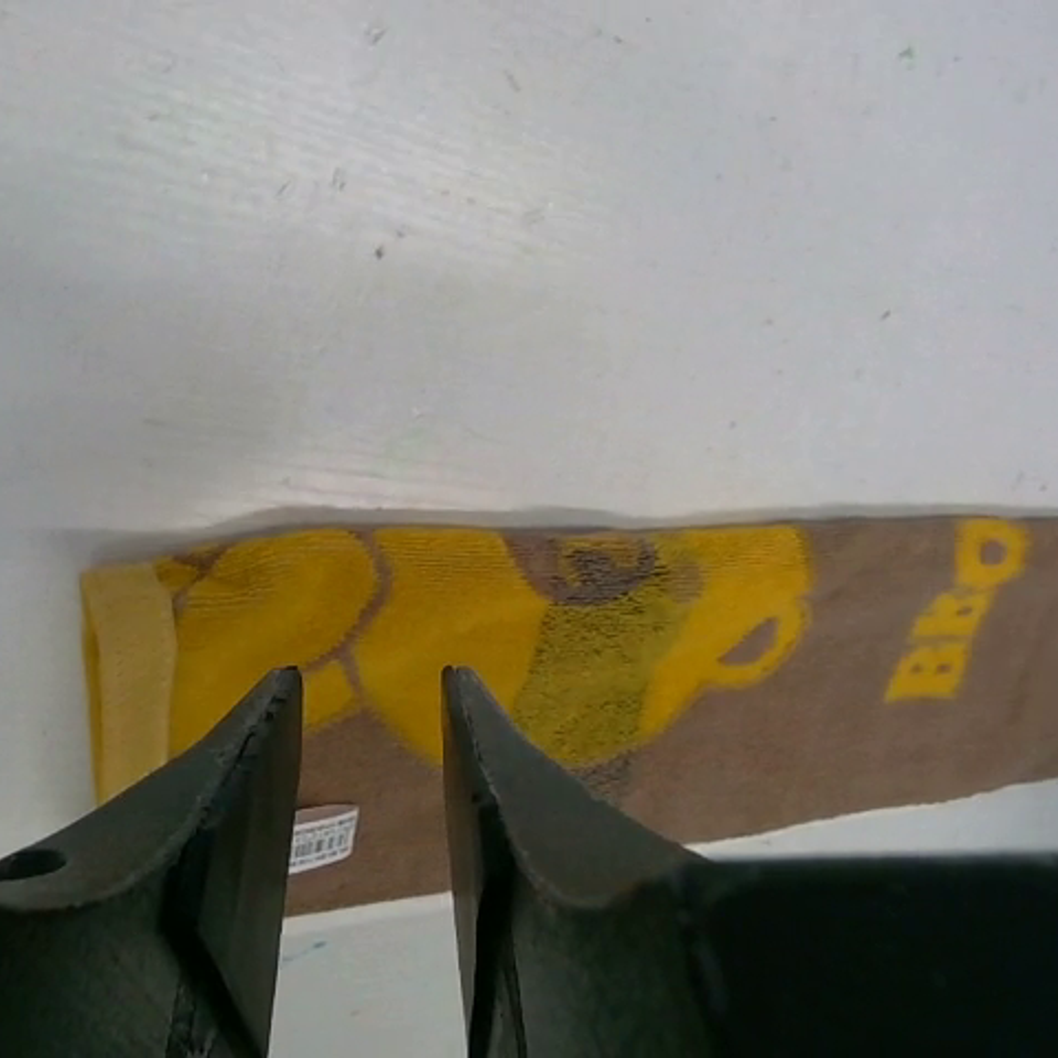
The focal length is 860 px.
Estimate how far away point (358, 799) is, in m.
0.244
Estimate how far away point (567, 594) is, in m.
0.241
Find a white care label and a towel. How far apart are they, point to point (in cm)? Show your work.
White care label: at (322, 838), depth ~ 23.5 cm
Towel: at (732, 682), depth ~ 28.4 cm
Offset across the image ~ 13.5 cm
Depth offset = 28.4 - 23.5 = 4.9 cm
Distance = sqrt(offset across the image**2 + depth offset**2) = sqrt(13.5**2 + 4.9**2) = 14.4 cm
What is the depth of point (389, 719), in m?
0.238
